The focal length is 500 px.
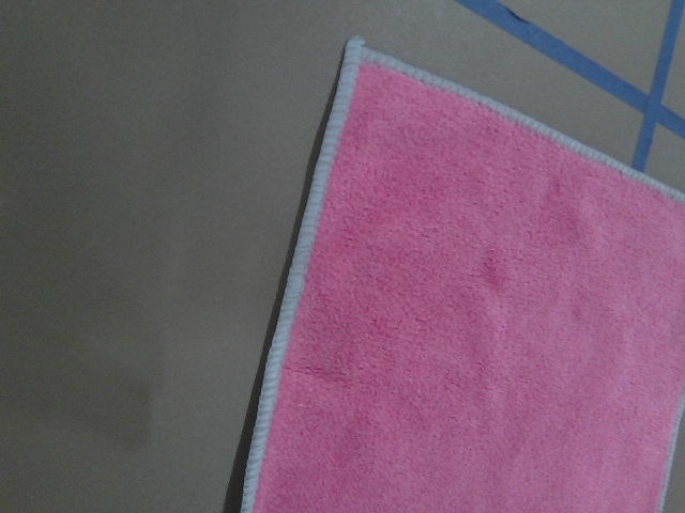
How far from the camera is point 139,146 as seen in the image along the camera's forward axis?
16.8 centimetres

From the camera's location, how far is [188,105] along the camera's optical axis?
0.173m

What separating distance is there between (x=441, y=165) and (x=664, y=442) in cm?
20.9

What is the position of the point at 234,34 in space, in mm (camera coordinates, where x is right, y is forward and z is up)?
(-38, 178, 80)

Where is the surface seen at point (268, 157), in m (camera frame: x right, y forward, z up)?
(-0.028, 0.185, 0.038)

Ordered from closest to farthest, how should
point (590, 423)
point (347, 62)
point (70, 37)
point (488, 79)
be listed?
point (70, 37)
point (347, 62)
point (488, 79)
point (590, 423)

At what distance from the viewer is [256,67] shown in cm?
18.1

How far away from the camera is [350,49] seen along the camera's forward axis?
19.5 centimetres

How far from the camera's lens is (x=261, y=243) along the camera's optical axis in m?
0.186

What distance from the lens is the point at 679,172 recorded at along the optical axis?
270 millimetres

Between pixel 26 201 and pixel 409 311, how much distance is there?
0.471 feet

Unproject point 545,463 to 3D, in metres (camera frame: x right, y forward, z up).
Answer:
(0.099, 0.242, -0.100)

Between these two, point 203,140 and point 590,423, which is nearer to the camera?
point 203,140

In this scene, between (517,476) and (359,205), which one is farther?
(517,476)

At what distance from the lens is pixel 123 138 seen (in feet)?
0.545

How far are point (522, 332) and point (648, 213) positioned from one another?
10.0 cm

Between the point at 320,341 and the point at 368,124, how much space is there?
88 millimetres

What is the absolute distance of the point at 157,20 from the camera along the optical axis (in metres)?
0.168

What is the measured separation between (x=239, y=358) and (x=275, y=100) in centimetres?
9.7

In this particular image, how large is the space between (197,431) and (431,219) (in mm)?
124

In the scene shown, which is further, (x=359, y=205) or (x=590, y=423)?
(x=590, y=423)

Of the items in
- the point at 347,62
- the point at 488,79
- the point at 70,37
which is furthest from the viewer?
the point at 488,79

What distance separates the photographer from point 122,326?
0.169m
